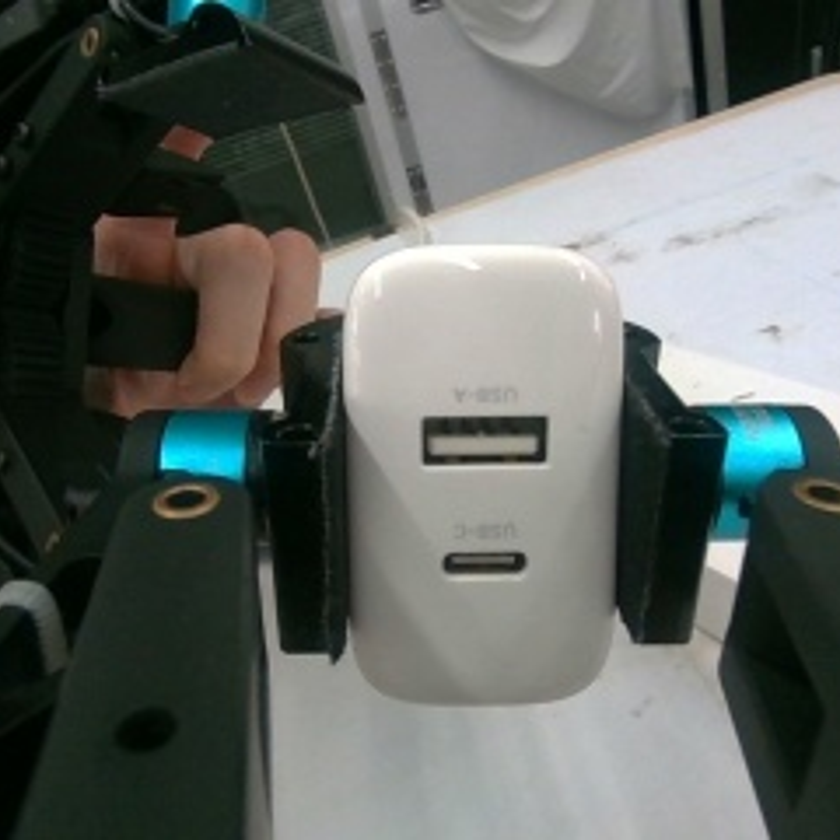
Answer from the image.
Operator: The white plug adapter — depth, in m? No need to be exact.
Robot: 0.09 metres.
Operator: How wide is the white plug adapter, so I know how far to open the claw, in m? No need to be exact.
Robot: 0.03 metres.
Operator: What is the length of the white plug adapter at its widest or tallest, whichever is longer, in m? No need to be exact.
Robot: 0.06 metres.
